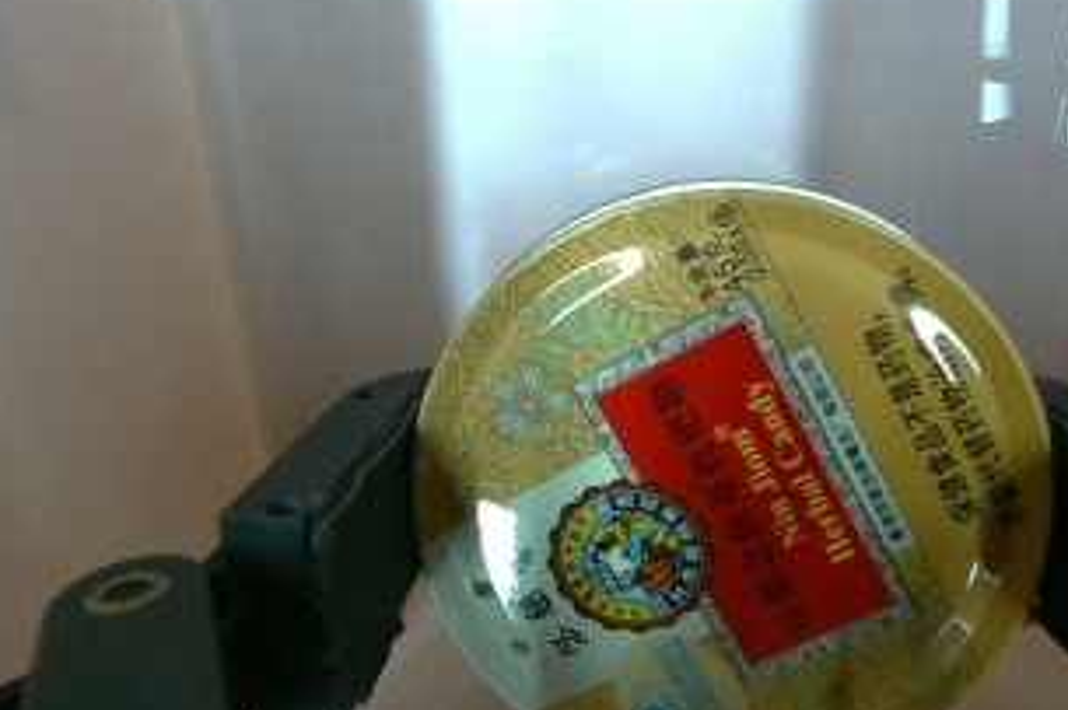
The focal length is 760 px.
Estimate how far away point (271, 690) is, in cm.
6.5
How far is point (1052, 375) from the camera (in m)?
0.133
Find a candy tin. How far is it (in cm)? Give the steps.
Pixel: (733, 456)
Endpoints: (418, 482), (1048, 482)
Size in pixels = 1048 − 418 = 630 px
Actual size ≈ 6.0 cm
Depth = focal length × actual size / size in pixels = 760 × 6.0 / 630 = 7.2 cm
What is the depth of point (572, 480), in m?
0.072
